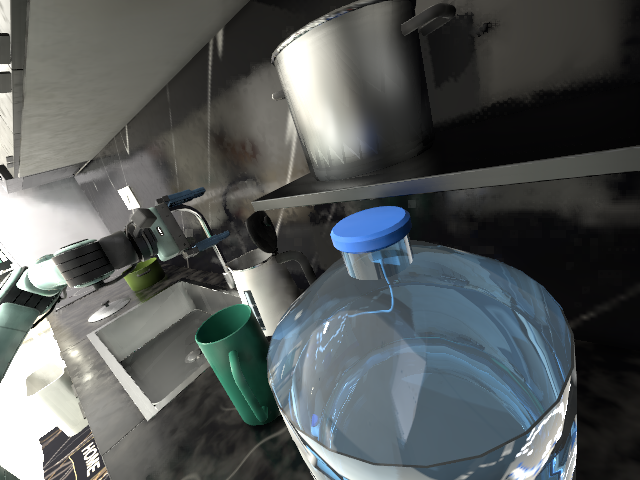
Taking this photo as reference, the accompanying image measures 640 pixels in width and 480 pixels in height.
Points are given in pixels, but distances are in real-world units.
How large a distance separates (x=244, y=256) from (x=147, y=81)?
54.4 centimetres

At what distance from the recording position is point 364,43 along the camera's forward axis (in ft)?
0.863

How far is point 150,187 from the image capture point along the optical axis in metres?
1.278

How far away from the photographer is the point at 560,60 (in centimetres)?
32.4

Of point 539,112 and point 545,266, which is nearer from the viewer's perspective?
point 539,112

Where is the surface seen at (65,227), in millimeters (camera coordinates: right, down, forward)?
(-1914, -94, 2081)

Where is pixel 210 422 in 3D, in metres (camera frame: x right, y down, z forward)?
(-0.214, 0.357, 0.541)

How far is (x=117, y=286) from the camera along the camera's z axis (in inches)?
63.05

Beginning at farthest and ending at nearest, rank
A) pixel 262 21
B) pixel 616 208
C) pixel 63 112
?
pixel 63 112 > pixel 262 21 > pixel 616 208

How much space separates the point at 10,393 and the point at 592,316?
4084 millimetres

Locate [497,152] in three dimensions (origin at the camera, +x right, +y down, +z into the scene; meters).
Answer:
(0.143, -0.070, 0.222)

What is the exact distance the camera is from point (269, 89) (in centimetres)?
60.0

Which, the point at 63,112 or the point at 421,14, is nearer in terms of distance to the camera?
the point at 421,14

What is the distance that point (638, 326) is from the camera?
40.0 centimetres

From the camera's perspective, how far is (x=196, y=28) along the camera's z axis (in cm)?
56.3

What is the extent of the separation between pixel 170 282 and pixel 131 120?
737 mm

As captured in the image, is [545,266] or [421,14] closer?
[421,14]

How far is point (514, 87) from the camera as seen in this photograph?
35.9 centimetres

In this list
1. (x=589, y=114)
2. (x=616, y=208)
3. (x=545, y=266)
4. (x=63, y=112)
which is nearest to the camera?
(x=589, y=114)

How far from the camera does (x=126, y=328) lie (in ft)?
3.872

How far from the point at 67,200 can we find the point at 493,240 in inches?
108.18

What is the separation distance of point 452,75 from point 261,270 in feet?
1.656

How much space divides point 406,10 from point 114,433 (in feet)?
2.920
